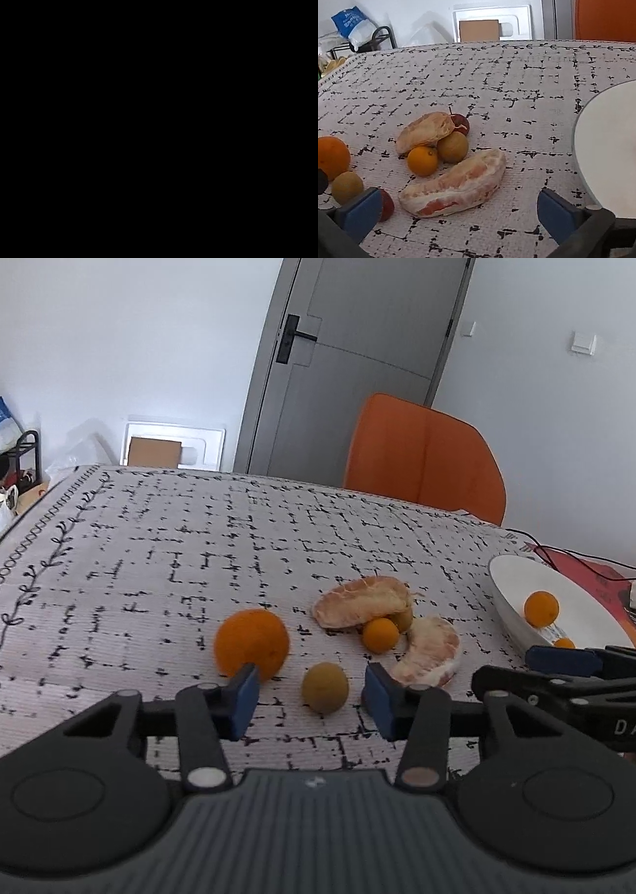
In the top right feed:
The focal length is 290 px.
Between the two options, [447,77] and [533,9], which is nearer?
[447,77]

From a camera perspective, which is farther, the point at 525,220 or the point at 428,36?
the point at 428,36

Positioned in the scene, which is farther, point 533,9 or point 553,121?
point 533,9

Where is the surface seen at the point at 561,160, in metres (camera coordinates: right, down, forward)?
(0.068, 0.026, 0.227)

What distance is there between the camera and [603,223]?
0.082 meters

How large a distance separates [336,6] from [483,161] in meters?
2.139

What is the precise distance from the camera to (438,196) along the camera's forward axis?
196mm

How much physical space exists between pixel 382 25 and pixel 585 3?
5.355 ft

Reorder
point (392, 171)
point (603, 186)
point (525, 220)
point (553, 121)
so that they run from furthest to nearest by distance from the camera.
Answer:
point (553, 121) > point (392, 171) > point (525, 220) > point (603, 186)

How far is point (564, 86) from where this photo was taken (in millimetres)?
321

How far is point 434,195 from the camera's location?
0.197 meters

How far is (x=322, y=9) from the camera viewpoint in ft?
6.165

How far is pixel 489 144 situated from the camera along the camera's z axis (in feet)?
0.849

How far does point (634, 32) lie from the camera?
590mm

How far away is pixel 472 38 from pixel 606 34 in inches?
47.20

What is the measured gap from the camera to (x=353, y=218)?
0.098 meters

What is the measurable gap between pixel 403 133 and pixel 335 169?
0.231ft

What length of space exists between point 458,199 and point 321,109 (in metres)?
0.286

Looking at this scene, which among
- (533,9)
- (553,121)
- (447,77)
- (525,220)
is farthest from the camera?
(533,9)

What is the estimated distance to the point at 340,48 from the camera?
72.48 inches

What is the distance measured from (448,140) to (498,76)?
155 mm

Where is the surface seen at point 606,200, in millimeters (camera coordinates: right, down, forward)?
(74, 40, 151)

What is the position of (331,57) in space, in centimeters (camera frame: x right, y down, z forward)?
(-105.0, -51.5, 188.7)
